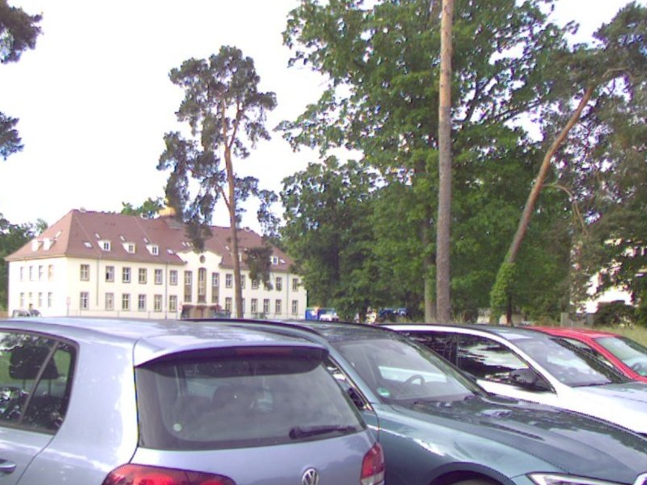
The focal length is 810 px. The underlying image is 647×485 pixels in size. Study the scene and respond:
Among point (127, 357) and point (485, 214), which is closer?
point (127, 357)

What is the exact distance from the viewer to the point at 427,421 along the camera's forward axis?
4978 millimetres

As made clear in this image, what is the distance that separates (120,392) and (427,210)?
50267mm

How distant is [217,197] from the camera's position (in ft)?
208

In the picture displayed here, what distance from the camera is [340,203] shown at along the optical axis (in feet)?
259

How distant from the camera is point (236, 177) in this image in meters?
63.7

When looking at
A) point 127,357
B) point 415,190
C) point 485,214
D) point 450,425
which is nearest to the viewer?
point 127,357

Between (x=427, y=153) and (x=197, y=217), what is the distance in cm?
1913

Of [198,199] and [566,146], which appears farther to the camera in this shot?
[198,199]

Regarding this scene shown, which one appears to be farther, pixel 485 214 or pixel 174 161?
pixel 174 161

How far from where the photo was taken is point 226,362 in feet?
10.4

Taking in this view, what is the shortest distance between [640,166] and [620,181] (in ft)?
9.74

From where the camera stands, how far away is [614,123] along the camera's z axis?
163 feet

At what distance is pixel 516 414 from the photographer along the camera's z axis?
201 inches

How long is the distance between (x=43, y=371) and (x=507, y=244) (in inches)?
2050

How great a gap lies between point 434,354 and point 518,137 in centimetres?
4698

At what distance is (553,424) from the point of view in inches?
196

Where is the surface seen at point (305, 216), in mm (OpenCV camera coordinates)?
(-2011, -2391, 80715)

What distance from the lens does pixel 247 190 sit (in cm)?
6374

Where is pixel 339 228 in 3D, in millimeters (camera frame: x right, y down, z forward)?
(1319, -1169, 78813)

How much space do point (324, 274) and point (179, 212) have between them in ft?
74.0

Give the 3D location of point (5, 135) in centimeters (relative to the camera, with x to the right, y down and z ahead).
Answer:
(-353, -117, 867)

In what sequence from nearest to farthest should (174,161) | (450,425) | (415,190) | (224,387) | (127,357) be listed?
(127,357) < (224,387) < (450,425) < (415,190) < (174,161)
